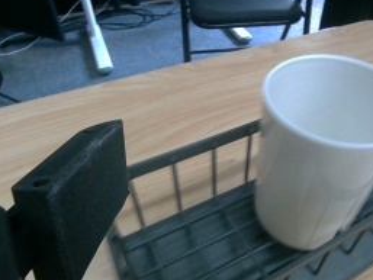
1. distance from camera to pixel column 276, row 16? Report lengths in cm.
94.6cm from the camera.
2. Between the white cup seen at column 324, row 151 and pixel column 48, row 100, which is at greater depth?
Pixel column 48, row 100 sits farther back.
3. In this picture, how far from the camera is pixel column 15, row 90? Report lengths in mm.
That's 1482mm.
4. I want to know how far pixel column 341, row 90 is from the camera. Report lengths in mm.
About 175mm.
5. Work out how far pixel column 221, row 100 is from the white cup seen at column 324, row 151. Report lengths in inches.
Best guess: 10.3in.
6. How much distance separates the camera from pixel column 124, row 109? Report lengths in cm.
The depth is 38.3cm.
